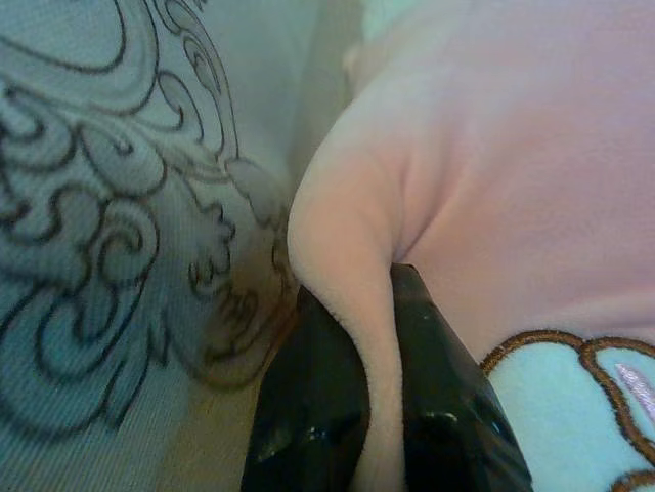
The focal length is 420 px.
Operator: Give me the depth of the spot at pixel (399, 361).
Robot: Roughly 62 millimetres.
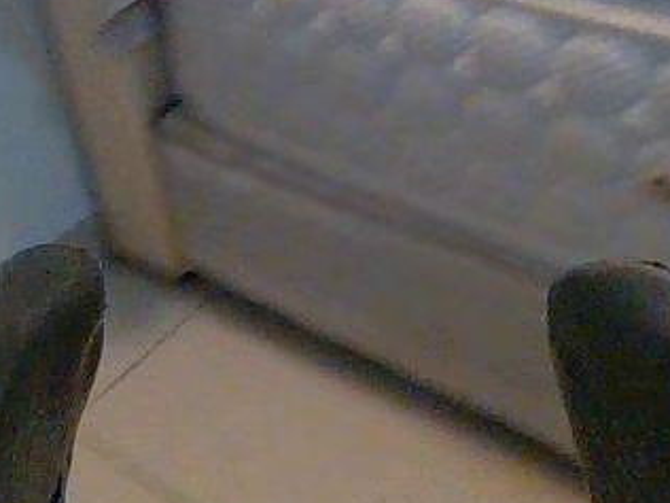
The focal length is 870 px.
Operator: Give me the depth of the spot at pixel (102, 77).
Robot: Roughly 936 millimetres.
